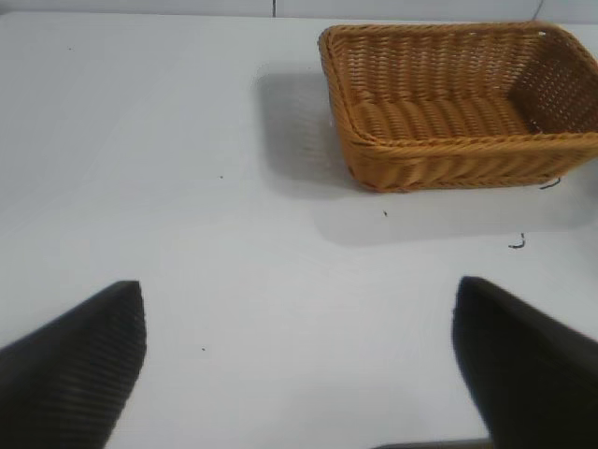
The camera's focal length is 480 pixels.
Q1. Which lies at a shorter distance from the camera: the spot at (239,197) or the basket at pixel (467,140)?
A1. The basket at pixel (467,140) is the nearer one.

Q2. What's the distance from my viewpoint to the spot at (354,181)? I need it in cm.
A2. The spot at (354,181) sits about 48.2 centimetres away.

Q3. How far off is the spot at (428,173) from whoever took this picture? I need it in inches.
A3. It's roughly 17.4 inches from the lens.

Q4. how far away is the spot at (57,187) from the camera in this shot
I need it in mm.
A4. Roughly 456 millimetres from the viewpoint.

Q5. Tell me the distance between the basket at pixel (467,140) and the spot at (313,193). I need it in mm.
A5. The distance is about 151 millimetres.

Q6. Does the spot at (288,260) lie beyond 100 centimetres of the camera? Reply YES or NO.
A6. NO

